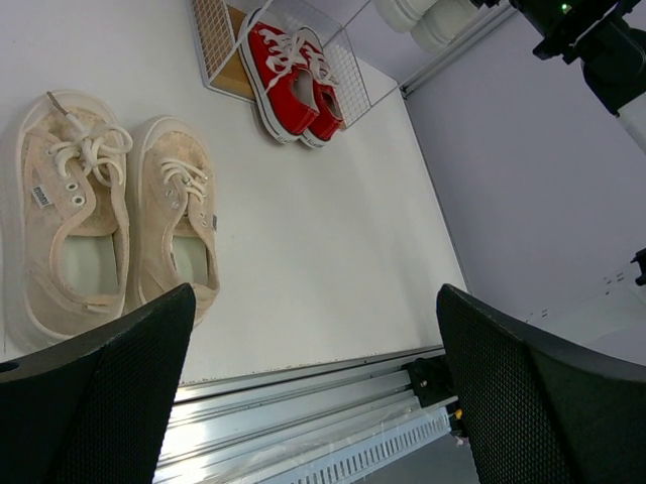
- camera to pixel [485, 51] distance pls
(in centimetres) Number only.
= 100.4
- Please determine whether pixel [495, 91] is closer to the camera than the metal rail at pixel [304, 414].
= Nope.
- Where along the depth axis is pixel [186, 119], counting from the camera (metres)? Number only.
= 0.517
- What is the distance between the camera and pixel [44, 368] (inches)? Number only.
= 2.9
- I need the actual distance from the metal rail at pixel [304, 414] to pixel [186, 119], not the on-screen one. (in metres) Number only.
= 0.401
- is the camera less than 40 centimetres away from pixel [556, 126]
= Nope.
